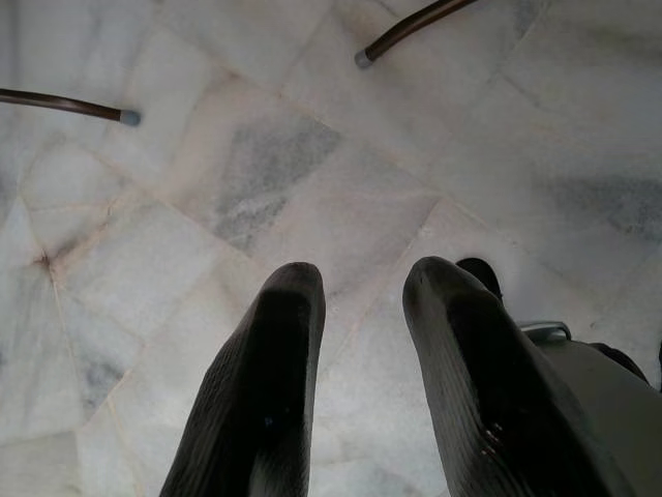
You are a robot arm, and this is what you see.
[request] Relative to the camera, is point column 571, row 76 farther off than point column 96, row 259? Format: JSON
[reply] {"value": false}
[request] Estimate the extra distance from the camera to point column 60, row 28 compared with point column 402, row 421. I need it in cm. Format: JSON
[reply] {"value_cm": 19.3}
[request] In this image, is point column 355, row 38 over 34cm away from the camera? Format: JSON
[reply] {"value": true}
